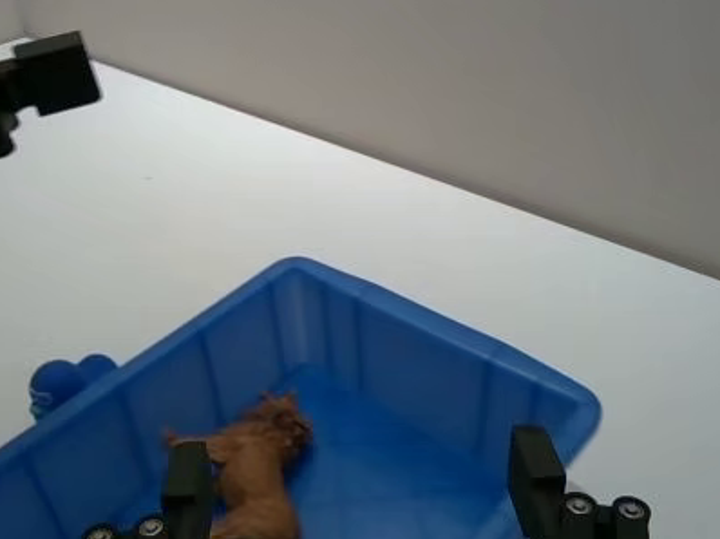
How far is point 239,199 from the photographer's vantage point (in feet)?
1.859

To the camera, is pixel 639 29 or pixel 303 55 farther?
pixel 303 55

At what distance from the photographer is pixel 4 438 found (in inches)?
14.89

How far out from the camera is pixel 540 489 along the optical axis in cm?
15.9

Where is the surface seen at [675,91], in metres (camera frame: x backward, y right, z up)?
(-0.437, 0.191, 0.108)

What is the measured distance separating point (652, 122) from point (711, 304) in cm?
12.0

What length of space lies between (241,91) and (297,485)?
451 mm

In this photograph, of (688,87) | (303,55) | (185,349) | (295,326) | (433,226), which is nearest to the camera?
(185,349)

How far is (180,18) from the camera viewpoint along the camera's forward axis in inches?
27.35

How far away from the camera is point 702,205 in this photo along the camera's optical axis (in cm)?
45.9

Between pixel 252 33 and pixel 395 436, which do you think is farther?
pixel 252 33

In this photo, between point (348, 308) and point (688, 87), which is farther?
point (688, 87)

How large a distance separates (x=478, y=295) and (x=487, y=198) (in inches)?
4.86

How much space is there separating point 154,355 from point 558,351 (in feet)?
0.755

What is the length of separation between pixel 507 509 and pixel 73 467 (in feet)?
0.599

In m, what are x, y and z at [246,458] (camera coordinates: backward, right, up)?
(-0.318, -0.051, -0.085)

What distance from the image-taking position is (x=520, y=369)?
30.4cm

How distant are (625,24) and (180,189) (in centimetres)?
35.2

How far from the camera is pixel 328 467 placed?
1.147ft

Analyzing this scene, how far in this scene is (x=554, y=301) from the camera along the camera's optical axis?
45.5 centimetres

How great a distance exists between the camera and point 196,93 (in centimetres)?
73.0

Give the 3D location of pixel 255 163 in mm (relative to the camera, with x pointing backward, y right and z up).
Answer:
(-610, -89, 91)

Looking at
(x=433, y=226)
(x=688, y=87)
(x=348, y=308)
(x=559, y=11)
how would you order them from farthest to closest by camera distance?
1. (x=433, y=226)
2. (x=559, y=11)
3. (x=688, y=87)
4. (x=348, y=308)
